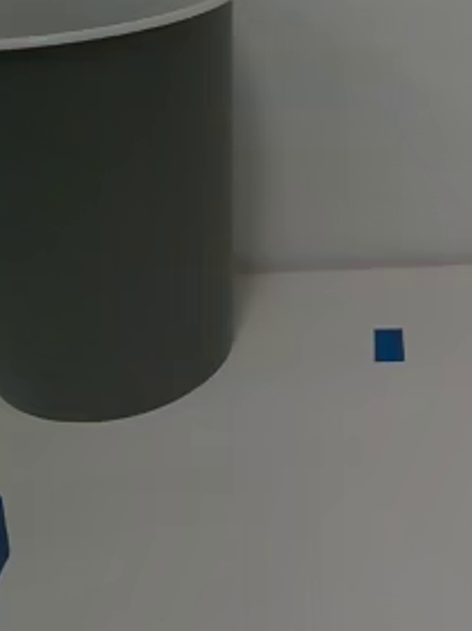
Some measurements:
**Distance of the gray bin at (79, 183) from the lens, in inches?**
about 17.3 inches

